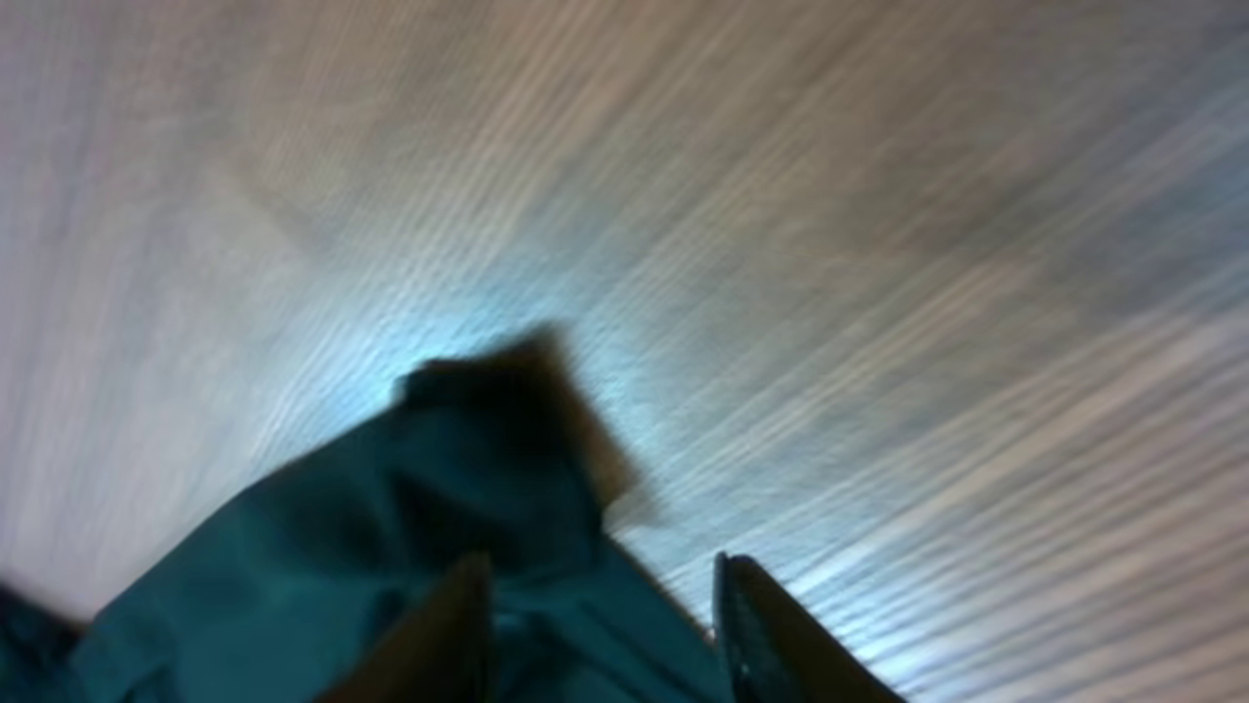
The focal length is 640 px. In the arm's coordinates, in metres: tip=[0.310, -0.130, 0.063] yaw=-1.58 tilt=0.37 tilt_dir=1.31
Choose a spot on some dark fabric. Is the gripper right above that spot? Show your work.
Dark fabric: at (258, 614)
Where the gripper would land: (724, 396)
Error right in the picture ≈ -0.197 m
Error up in the picture ≈ -0.135 m
Picture right, in the arm's axes = (cos(yaw), sin(yaw)) = (cos(-1.58), sin(-1.58)) = (-0.009, -1.000)
Picture up, in the arm's axes = (-sin(yaw), cos(yaw)) = (1.000, -0.009)
Move = error right × picture right + error up × picture up = -0.197 × (-0.009, -1.000) + (-0.135) × (1.000, -0.009) = (-0.133, 0.198) m
Target = tip + move = (0.310, -0.130) + (-0.133, 0.198) = (0.177, 0.068) m
Distance to move = √((-0.133)² + 0.198²) = 0.239 m
Lined up (within 0.02 m)? 0.239 ≥ 0.02, so no
